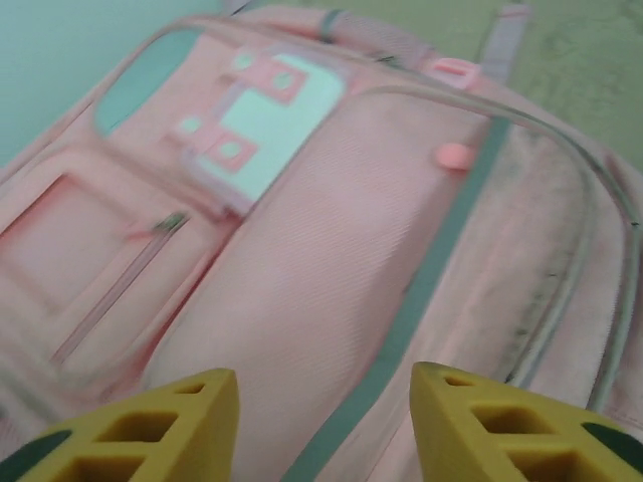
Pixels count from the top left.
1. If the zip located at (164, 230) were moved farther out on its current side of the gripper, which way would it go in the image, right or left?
left
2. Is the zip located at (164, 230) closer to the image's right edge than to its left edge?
no
